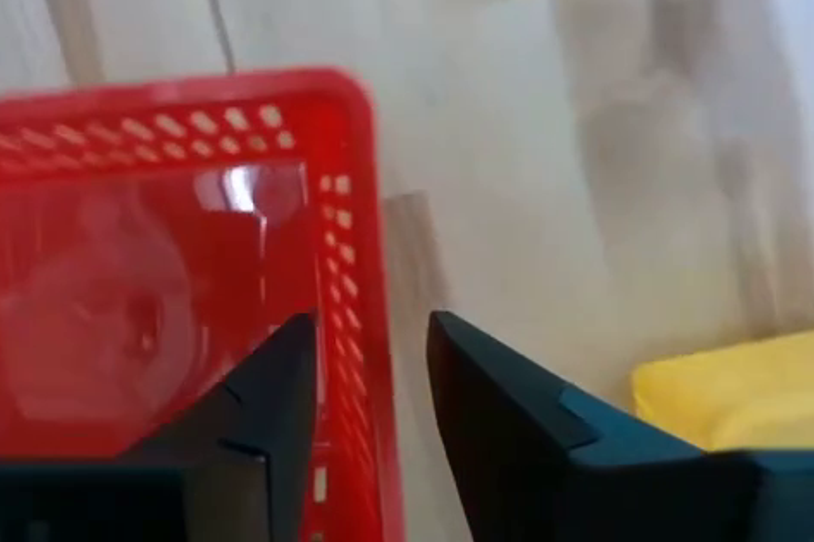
Q1. Image question: is the yellow basket @ 785,391 up or down from the red basket @ 57,245?
a) up
b) down
A1. b

Q2. With the red basket @ 57,245 as reference, choose right or left: where is the yellow basket @ 785,391 in the image?
a) left
b) right
A2. b

